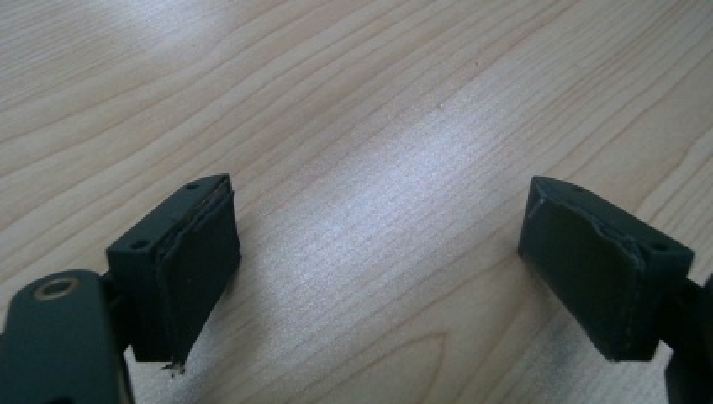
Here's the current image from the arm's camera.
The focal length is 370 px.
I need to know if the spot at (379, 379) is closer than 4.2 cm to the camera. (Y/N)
N.
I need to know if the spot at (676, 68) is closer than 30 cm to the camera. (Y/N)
Y.
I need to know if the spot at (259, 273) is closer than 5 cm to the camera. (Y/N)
N.
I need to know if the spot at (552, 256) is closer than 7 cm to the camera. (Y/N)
N.
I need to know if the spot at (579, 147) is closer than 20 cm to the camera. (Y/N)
Y.
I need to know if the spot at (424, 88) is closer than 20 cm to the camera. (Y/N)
Y.
